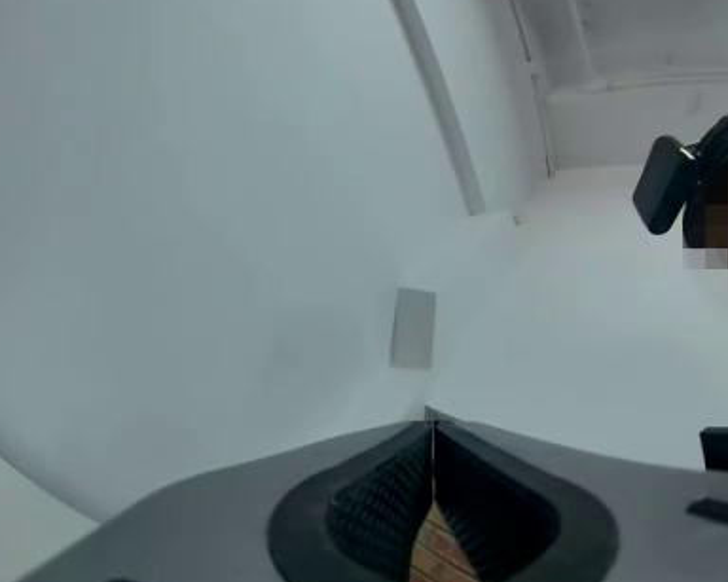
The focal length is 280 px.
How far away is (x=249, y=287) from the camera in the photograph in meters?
0.619

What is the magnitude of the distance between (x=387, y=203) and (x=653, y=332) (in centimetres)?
83.3

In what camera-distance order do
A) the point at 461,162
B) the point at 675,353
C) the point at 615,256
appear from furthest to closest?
the point at 461,162, the point at 615,256, the point at 675,353

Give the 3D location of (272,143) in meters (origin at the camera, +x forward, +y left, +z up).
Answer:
(0.608, 0.218, 0.328)

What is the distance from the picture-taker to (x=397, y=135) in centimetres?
81.8

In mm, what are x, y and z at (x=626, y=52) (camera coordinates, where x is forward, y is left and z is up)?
(781, -1261, 1254)

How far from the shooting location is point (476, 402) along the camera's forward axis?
0.700 metres

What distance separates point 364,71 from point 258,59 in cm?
31.7

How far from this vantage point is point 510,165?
1.143 meters

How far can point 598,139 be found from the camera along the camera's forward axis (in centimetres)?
107.8

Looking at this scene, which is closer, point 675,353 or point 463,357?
point 675,353

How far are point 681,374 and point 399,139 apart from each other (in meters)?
1.013

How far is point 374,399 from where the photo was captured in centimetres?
80.1

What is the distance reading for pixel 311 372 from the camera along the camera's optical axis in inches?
28.49

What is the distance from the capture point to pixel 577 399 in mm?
536

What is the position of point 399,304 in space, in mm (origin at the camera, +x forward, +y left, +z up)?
(856, -104, -41)

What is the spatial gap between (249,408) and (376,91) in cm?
90.9

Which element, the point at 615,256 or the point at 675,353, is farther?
the point at 615,256

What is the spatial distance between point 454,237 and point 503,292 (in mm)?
266

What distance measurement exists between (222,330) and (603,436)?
0.841m

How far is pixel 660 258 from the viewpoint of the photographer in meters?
0.610

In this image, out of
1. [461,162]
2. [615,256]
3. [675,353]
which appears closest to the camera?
[675,353]
